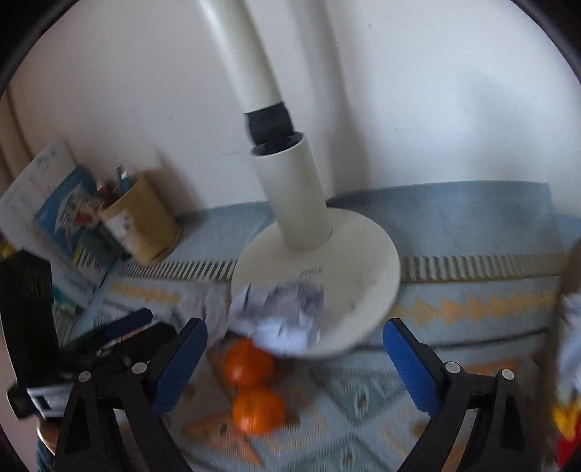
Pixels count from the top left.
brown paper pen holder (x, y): [141, 221]
